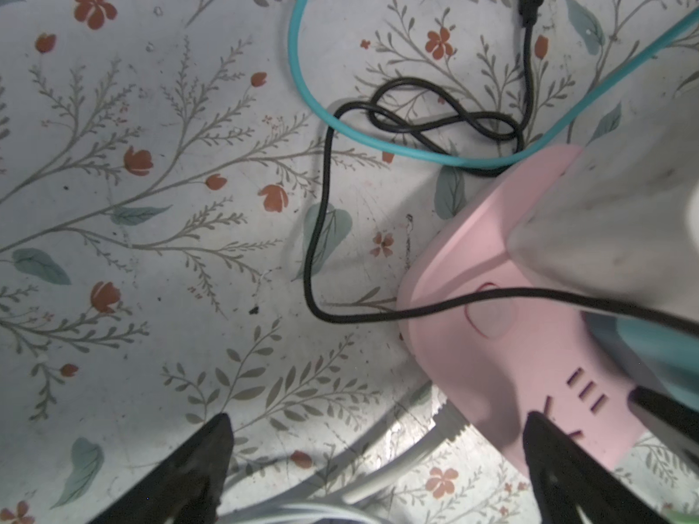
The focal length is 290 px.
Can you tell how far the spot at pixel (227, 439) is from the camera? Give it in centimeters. 9.7 centimeters
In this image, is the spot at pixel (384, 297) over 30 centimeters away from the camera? No
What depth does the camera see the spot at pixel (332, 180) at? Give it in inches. 5.1 inches
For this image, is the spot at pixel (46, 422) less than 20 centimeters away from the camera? Yes
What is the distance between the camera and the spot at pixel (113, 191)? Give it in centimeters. 13.0 centimeters
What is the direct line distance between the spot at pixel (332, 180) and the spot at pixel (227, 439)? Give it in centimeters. 9.6 centimeters
